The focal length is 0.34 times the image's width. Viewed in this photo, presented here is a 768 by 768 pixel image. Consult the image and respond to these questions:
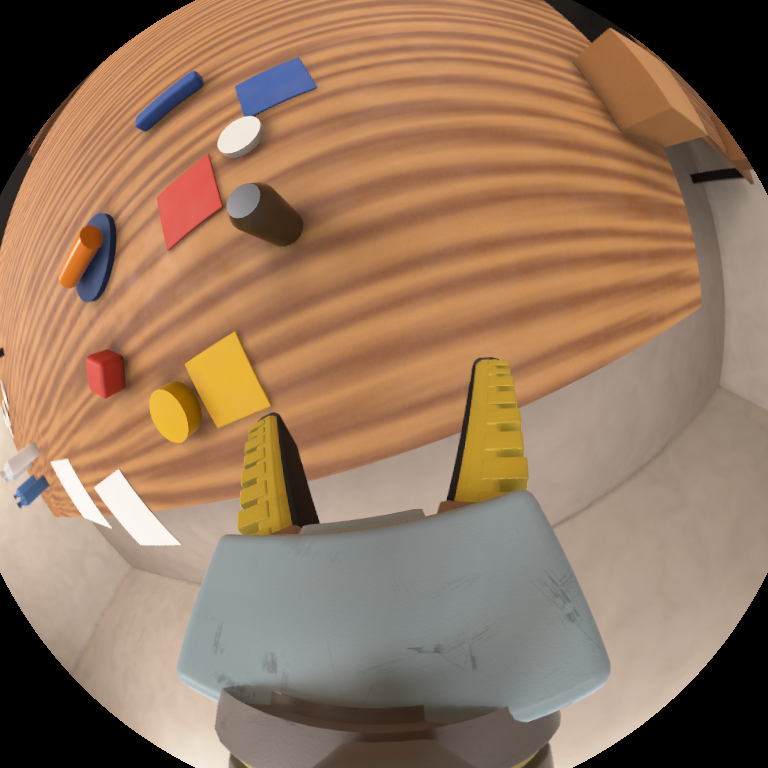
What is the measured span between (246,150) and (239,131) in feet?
0.112

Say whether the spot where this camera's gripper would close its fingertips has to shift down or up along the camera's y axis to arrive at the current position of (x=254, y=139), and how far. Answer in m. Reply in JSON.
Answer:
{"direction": "up", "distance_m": 0.297}

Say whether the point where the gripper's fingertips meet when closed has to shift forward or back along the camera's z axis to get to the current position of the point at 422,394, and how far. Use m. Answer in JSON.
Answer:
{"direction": "forward", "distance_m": 0.152}

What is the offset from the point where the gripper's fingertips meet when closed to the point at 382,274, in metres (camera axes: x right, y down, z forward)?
(0.002, -0.126, 0.109)

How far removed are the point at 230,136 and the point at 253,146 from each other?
0.040m

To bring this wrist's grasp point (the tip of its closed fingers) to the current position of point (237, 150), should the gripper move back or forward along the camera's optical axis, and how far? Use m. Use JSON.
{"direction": "forward", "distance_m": 0.036}

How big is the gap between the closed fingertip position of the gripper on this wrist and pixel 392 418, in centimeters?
16.4

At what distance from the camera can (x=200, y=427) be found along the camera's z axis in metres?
0.303

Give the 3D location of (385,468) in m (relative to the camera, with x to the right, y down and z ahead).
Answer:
(0.008, 0.443, 1.304)

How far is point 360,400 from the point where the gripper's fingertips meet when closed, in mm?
155

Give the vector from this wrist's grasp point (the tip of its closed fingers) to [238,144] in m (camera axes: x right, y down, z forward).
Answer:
(-0.167, -0.295, 0.033)

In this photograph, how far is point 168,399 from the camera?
252 millimetres

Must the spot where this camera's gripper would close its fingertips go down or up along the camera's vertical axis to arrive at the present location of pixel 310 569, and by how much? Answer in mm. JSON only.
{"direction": "down", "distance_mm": 23}

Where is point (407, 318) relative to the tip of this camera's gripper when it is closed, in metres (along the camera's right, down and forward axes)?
(0.028, -0.082, 0.124)

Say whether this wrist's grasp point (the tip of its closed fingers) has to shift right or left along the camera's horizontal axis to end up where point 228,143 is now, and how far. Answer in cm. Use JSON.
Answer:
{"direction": "left", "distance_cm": 18.3}

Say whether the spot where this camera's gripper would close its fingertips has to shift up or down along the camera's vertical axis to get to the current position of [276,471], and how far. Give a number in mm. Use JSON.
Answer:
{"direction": "down", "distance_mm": 20}

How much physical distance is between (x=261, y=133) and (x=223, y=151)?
1.98 inches

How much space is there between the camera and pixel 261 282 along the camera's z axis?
246 mm

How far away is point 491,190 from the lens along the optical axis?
21.5 centimetres

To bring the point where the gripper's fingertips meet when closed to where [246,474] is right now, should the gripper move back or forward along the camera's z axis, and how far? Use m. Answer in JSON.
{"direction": "back", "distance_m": 0.050}
